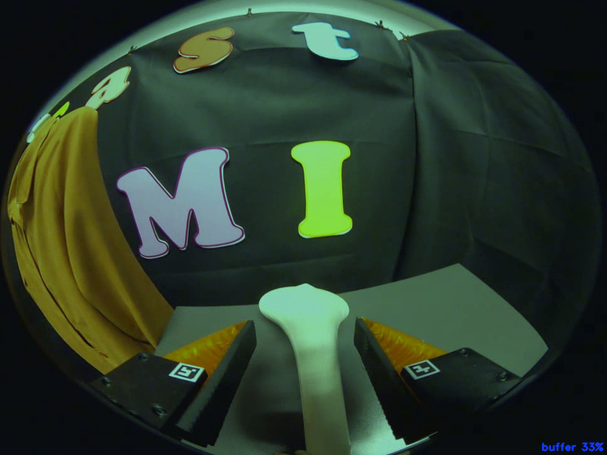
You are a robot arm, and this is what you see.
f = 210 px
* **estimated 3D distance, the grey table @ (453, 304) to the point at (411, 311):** 76 mm
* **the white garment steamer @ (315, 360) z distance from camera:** 167 mm
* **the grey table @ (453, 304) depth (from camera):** 228 mm
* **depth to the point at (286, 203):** 603 mm
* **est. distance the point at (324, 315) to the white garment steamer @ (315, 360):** 65 mm
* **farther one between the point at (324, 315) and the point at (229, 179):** The point at (229, 179)
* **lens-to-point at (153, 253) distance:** 549 mm
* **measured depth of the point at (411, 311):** 237 mm
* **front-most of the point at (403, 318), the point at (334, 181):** The point at (403, 318)
